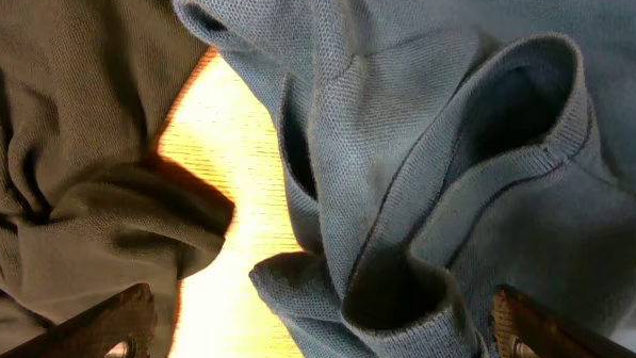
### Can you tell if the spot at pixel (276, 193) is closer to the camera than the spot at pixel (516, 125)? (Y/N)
N

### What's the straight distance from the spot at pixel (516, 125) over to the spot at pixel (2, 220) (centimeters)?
24.0 cm

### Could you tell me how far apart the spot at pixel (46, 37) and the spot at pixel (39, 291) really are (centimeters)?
11.2 cm

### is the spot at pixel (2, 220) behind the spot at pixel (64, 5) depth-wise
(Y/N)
Y

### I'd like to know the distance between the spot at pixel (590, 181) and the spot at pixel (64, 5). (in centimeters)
22.1 cm

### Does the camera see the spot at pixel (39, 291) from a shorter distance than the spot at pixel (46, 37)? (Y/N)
N

